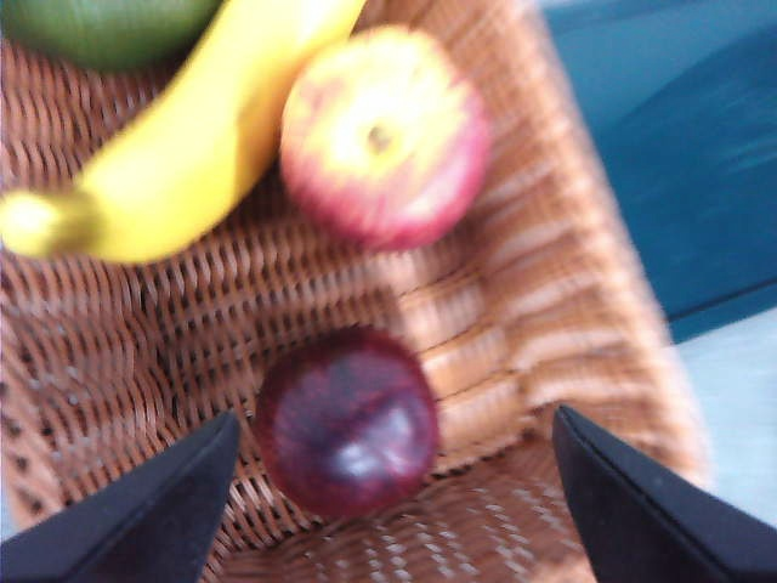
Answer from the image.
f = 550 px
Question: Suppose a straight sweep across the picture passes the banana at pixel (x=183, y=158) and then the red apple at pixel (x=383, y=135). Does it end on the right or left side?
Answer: right

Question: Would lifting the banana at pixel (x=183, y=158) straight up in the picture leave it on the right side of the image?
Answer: no

